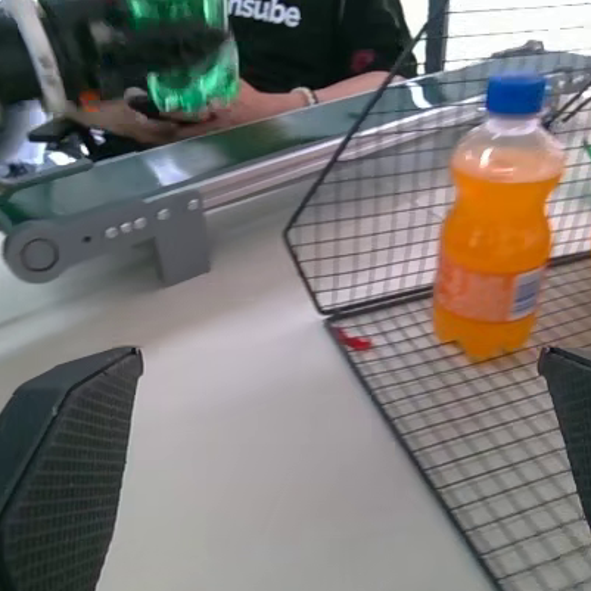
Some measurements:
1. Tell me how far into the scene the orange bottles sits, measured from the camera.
29.8 centimetres
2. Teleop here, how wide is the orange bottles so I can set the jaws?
5.1 centimetres
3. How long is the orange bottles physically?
15.7 centimetres
